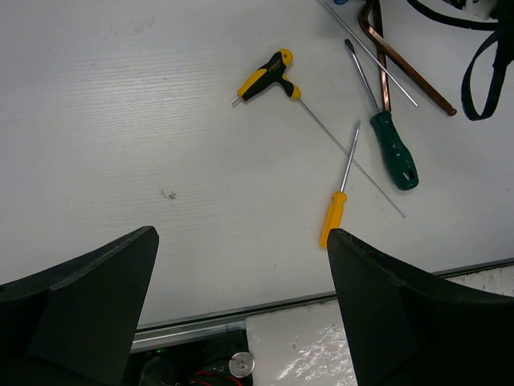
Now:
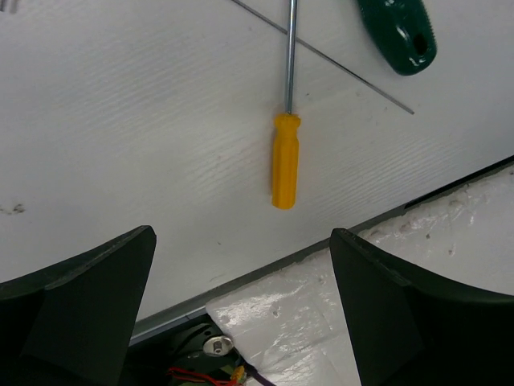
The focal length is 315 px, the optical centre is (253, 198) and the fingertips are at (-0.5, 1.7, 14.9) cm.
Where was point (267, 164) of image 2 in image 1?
[322, 222]
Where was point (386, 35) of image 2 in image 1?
[394, 166]
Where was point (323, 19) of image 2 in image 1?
[365, 154]
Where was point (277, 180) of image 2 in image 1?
[326, 230]
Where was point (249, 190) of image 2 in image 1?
[306, 234]
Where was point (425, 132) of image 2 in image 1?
[411, 232]
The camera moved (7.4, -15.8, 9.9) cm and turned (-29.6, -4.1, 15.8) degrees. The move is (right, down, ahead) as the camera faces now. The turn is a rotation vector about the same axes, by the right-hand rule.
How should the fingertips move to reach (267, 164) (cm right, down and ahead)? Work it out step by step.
Match in image 1: (322, 222)
Lens distortion: small
With the camera's turn undone = (322, 222) rotated by (29.6, 4.1, -15.8) degrees = (336, 23)
Shift in y = 23 - 164 = -141 px
Pixels from centre = 23 - 198 = -175 px
Depth = (focal length × move down - pixels from centre × move ahead) / shift = (315 × (-15.8) - (-175) × 9.9) / (-141) = (-4977 - (-1732.5)) / (-141) = -3244.5 / (-141) = 23.0 cm
Right of the camera = (x - centre x) × depth / focal length = (267 - 253) × 23.0 / 315 = 1.0 cm
Down from the camera = (y - centre y) × depth / focal length = (164 - 198) × 23.0 / 315 = -2.5 cm
Offset = (right, down, depth) - fingertips = (1.0, -2.5, 23.0) - (-0.5, 1.7, 14.9) = (1.5, -4.2, 8.1) cm
Between the fingers? no
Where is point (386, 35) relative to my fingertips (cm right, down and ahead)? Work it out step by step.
Match in image 1: (394, 166)
Lens distortion: small
With the camera's turn undone = (394, 166) rotated by (29.6, 4.1, -15.8) degrees = (419, -89)
Shift in y = -89 - 35 = -124 px
Pixels from centre = -89 - 198 = -287 px
Depth = (focal length × move down - pixels from centre × move ahead) / shift = (315 × (-15.8) - (-287) × 9.9) / (-124) = (-4977 - (-2841.3)) / (-124) = -2135.7 / (-124) = 17.2 cm
Right of the camera = (x - centre x) × depth / focal length = (386 - 253) × 17.2 / 315 = 7.3 cm
Down from the camera = (y - centre y) × depth / focal length = (35 - 198) × 17.2 / 315 = -8.9 cm
Offset = (right, down, depth) - fingertips = (7.3, -8.9, 17.2) - (-0.5, 1.7, 14.9) = (7.8, -10.6, 2.3) cm
Between the fingers? no
